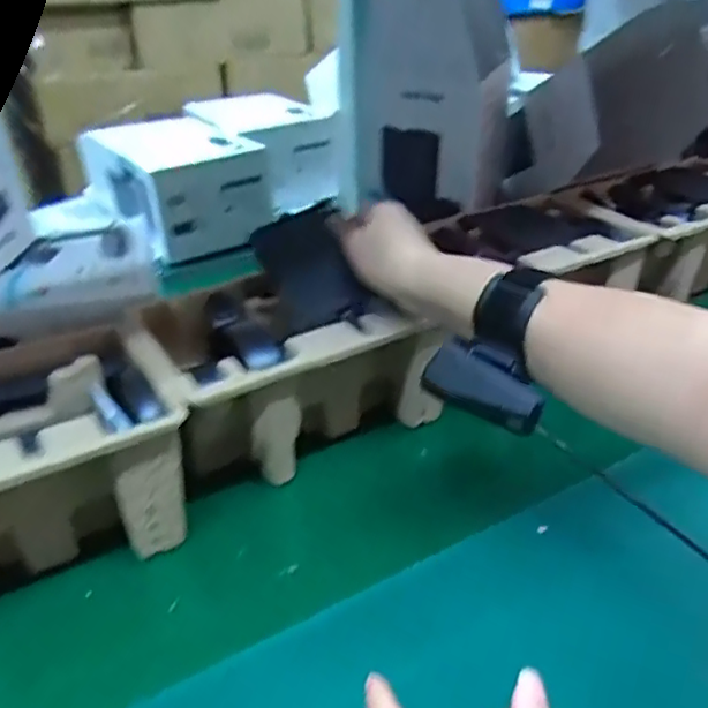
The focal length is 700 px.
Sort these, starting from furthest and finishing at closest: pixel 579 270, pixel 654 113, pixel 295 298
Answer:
pixel 654 113, pixel 579 270, pixel 295 298

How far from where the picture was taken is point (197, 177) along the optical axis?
0.830 m

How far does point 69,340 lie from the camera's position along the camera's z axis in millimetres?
501

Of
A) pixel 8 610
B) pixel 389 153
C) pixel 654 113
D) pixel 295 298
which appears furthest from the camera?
pixel 654 113

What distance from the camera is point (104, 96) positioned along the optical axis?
193.4cm

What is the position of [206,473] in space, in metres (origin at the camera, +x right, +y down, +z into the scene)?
(-0.110, 0.089, 0.524)

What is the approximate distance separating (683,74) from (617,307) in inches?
23.92

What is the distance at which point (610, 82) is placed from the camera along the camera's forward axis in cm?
83.9

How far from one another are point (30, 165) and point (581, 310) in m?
2.300

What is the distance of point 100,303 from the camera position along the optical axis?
55.4 cm

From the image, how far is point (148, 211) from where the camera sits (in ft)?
2.717

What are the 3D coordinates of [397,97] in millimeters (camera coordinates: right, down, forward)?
(43, -256, 699)

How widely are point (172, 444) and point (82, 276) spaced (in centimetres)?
24.4

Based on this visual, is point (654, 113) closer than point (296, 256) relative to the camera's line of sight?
No

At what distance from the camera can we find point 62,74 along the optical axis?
5.631 ft

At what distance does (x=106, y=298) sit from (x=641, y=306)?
15.48 inches

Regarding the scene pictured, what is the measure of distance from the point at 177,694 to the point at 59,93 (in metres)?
1.672

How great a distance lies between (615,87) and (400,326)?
544 millimetres

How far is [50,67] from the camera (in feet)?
5.661

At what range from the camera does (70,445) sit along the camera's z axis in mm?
390

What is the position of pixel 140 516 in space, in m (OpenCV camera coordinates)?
(-0.135, 0.102, 0.442)

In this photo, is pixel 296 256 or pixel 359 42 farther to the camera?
pixel 359 42

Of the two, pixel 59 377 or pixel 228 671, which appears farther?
pixel 59 377
